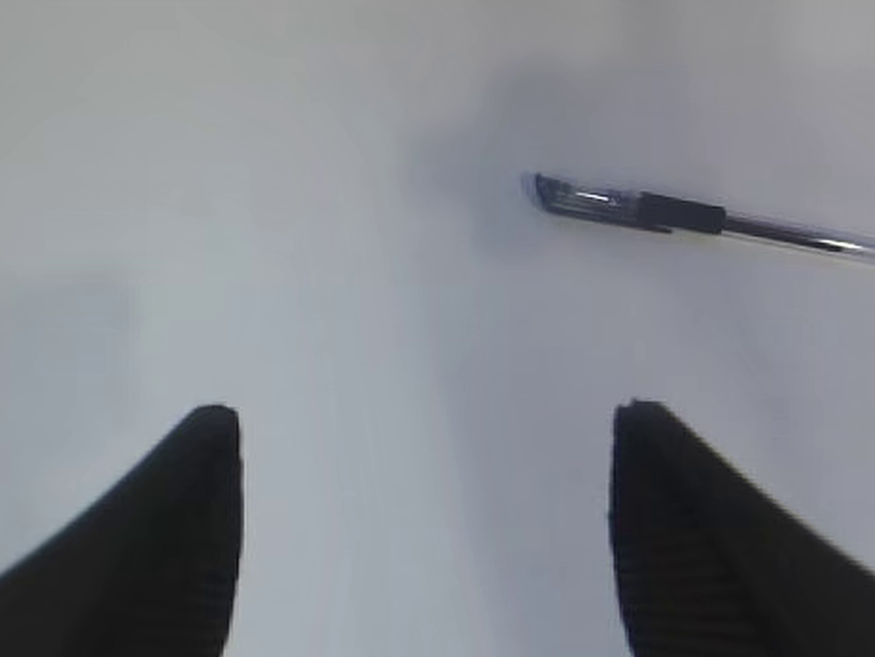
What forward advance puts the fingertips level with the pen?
8.4 inches.
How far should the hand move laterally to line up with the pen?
Right by 4.5 inches.
